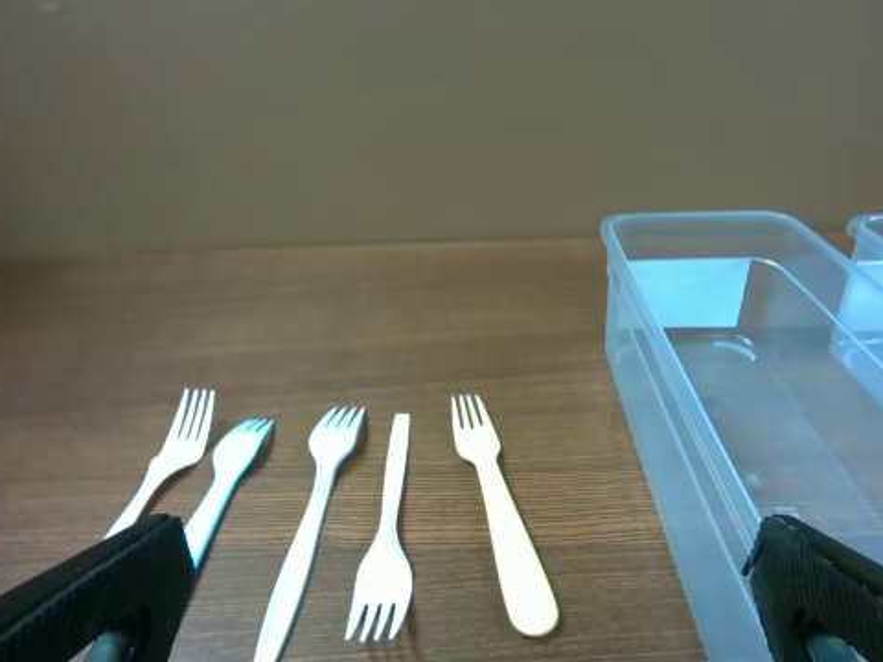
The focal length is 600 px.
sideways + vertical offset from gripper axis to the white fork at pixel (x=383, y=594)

left 4.2 cm; down 15.7 cm

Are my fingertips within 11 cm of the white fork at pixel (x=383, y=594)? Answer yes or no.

no

